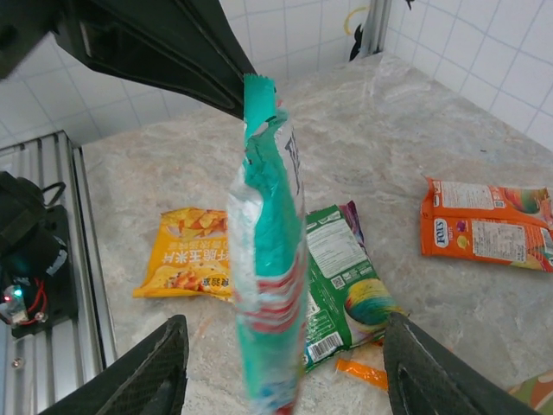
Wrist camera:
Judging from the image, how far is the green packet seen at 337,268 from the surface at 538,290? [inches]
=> Somewhere around 9.6 in.
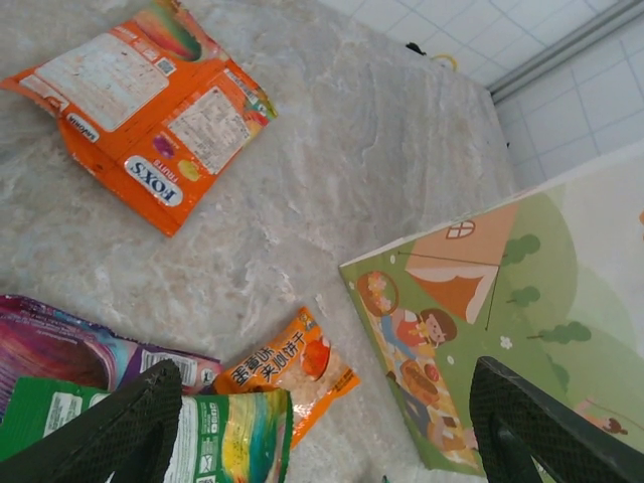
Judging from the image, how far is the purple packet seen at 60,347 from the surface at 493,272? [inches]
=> Somewhere around 10.3 in.
